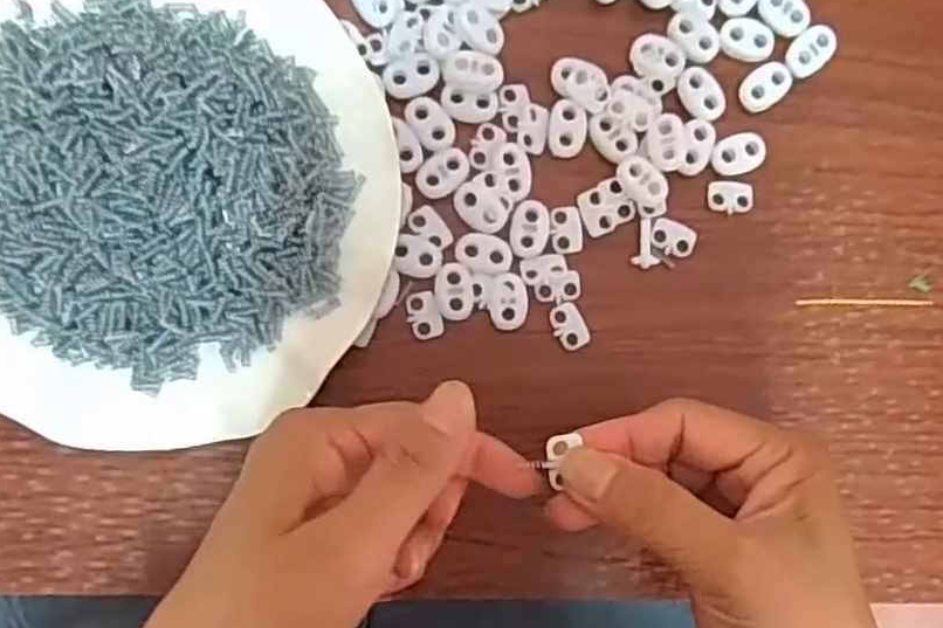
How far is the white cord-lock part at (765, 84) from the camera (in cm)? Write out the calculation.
Edges: (741, 105), (788, 68)
Real size ≈ 2.4 cm
Apparent size = sqrt((788 - 741)^2 + (105 - 68)^2) = 60 px
Focal length ≈ 830 px
Distance from the camera = focal length * real size / apparent size = 830 * 2.4 / 60 = 33.2 cm
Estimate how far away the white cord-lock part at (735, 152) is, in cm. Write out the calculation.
Edges: (712, 154), (766, 154)
Real size ≈ 2.2 cm
Apparent size = 766 - 712 = 54 px
Distance from the camera = focal length * real size / apparent size = 830 * 2.2 / 54 = 33.8 cm
